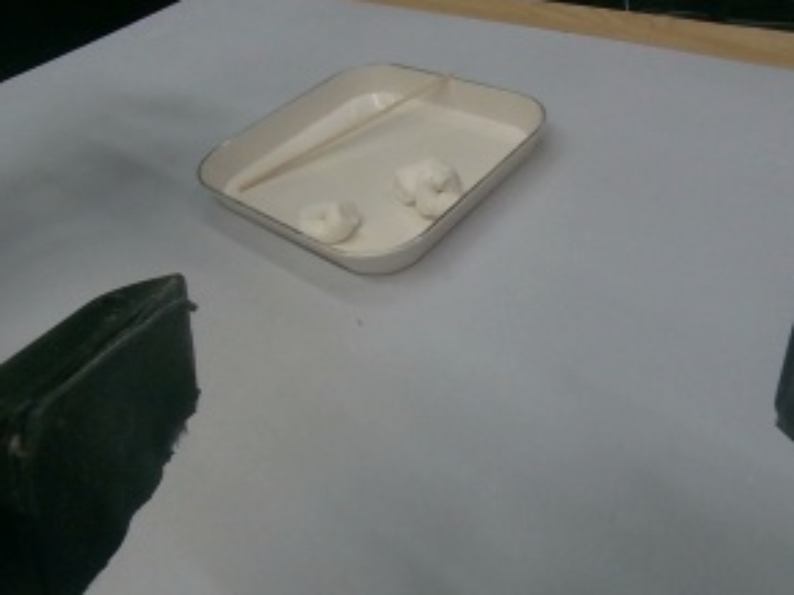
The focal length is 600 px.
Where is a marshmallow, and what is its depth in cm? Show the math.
Position in the image: (425, 185)
Endpoints: (409, 203), (446, 166)
Apparent size = sqrt((446 - 409)^2 + (203 - 166)^2) = 52 px
Physical size ≈ 2.5 cm
Depth = focal length * physical size / apparent size = 600 * 2.5 / 52 = 28.8 cm
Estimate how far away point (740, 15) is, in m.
1.67
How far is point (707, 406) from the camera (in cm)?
19.9
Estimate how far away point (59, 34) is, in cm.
78.1
